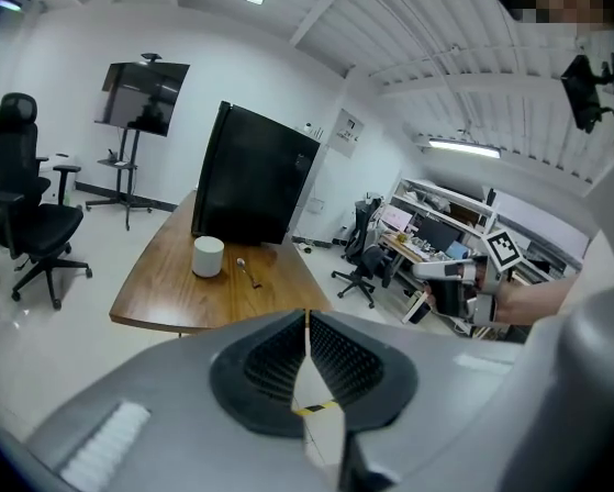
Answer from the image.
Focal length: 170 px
I want to know how far pixel (380, 209) is from the camera.
174 cm
In the actual world, pixel (380, 209) is how far from the container at (208, 256)?
178 cm
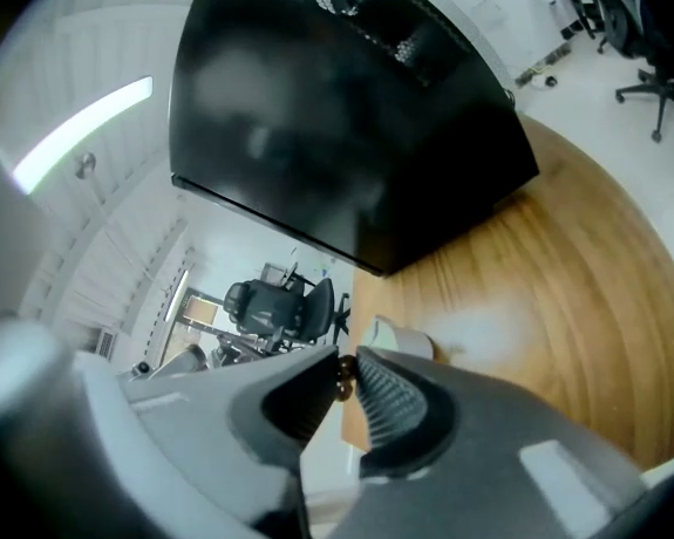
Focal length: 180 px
I want to know how far the container at (396, 335) is from the camera.
23 cm
In the actual world, pixel (213, 332) is how far from the container at (396, 335)?
563 cm
